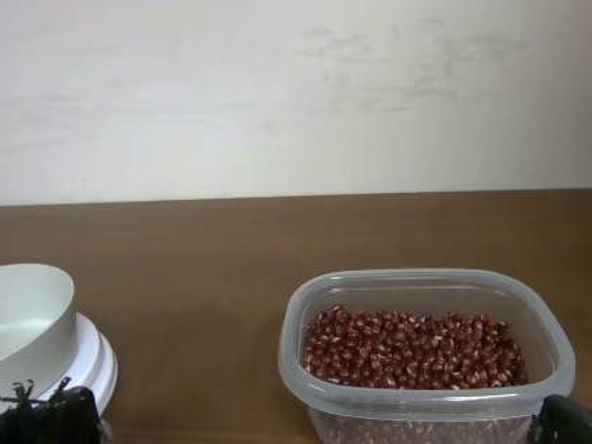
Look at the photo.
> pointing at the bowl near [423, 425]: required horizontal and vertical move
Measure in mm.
Right: 51 millimetres, down: 105 millimetres
